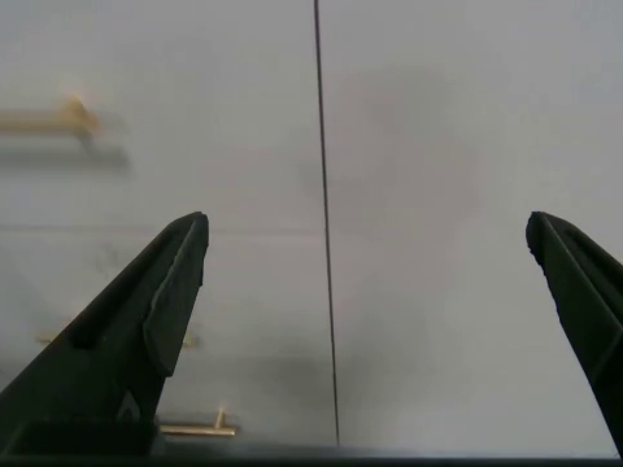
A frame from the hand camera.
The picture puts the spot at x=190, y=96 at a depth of 27.5 cm.
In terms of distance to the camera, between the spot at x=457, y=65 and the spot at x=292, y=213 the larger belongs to the spot at x=292, y=213.
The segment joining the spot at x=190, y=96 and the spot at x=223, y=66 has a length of 3.2 cm.
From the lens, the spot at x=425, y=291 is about 40.4 cm away.
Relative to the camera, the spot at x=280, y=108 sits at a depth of 27.7 cm.
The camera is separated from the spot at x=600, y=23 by 22.7 cm.
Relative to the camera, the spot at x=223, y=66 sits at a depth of 25.9 cm.
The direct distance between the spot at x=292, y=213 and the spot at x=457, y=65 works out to 16.2 cm.
